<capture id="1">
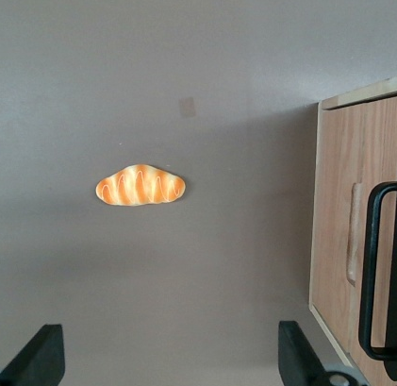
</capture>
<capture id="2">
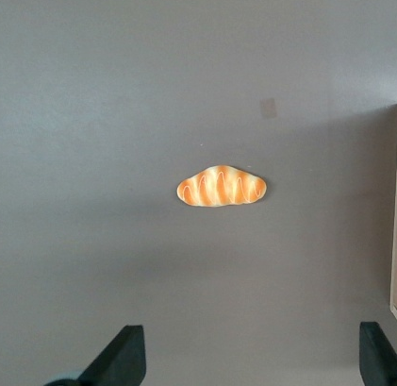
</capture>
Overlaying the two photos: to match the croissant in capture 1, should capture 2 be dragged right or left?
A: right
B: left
B
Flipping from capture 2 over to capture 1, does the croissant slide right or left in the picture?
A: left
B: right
A
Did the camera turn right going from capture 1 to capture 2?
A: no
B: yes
A
